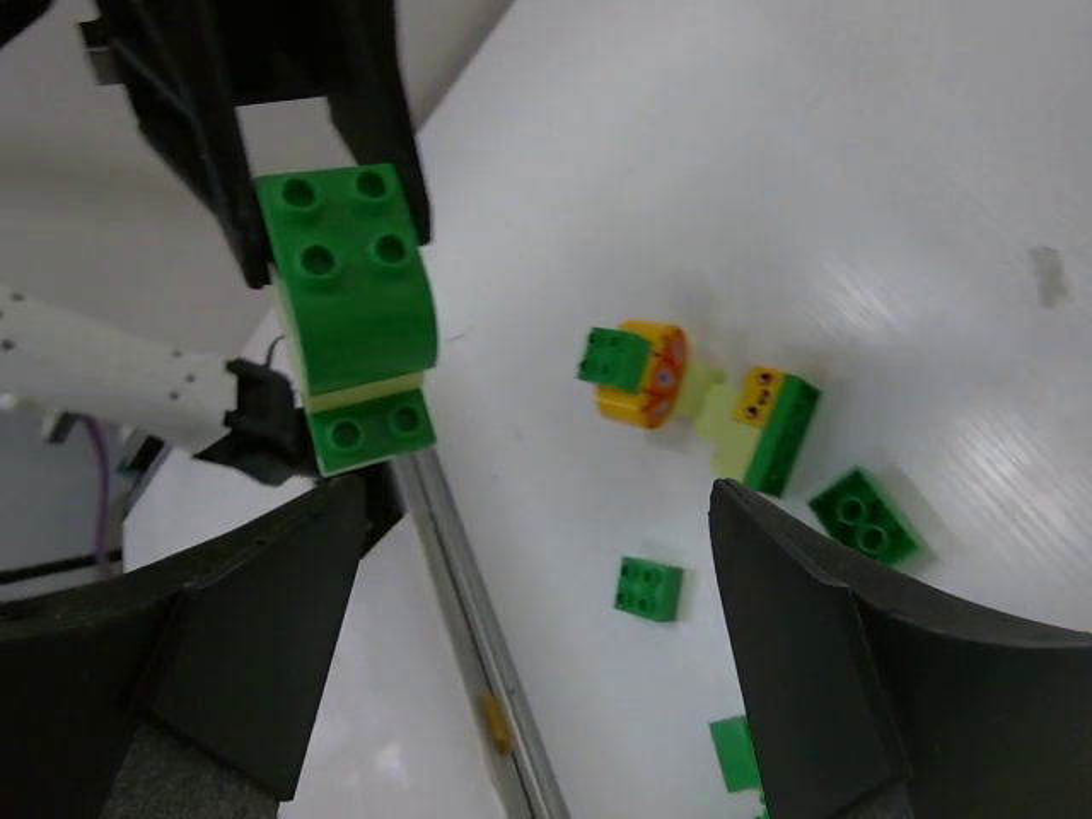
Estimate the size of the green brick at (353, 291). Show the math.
Actual size ≈ 5.0 cm
Edges: (323, 170), (376, 380)
Size in pixels = √((376 - 323)² + (380 - 170)²) = 217 px
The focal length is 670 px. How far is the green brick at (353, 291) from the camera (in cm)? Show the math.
Depth = focal length × actual size / size in pixels = 670 × 5.0 / 217 = 15.4 cm
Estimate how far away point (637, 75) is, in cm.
51.7
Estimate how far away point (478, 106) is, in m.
0.652
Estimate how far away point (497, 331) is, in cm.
55.4
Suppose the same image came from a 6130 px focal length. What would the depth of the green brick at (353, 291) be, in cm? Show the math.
Depth = focal length × actual size / size in pixels = 6130 × 5.0 / 217 = 141.2 cm
